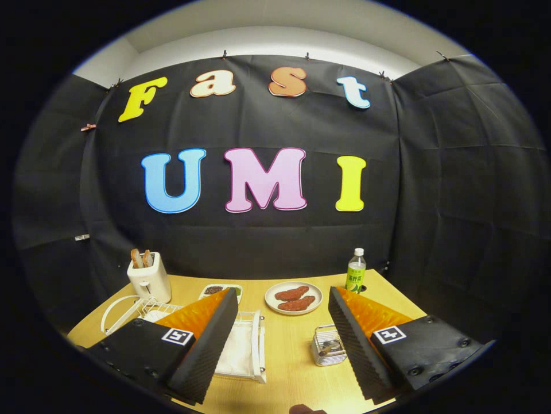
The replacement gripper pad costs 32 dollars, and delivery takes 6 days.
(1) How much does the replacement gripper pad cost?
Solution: The replacement gripper pad costs 32 dollars.
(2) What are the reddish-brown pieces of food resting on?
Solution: A round plate
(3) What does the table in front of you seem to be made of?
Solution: Light-coloured wood
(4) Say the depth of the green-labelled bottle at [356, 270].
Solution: 52.6 cm
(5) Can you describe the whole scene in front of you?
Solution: A light wooden table stands in front of a black cloth backdrop, with colourful letters on the cloth spelling 'Fast UMI'. On the table are a white toaster, a plate of reddish-brown food, a bottle with a green label, a white rack and a small metal item. Two dark gripper fingers with orange parts and square markers reach in from the bottom.
